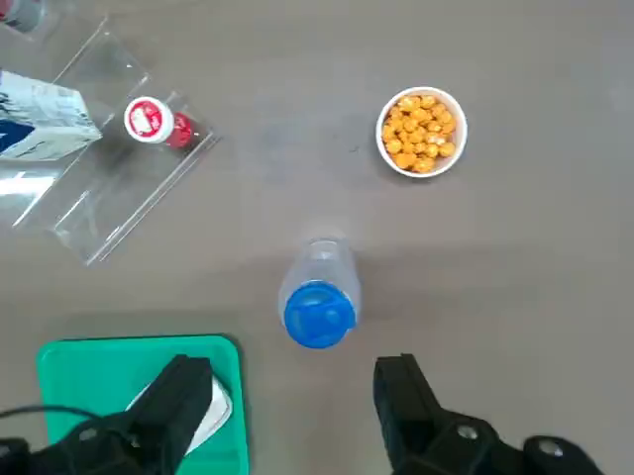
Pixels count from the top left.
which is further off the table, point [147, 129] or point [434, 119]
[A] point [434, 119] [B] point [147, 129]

[B] point [147, 129]

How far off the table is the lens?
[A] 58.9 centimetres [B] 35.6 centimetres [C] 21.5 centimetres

[A] 58.9 centimetres

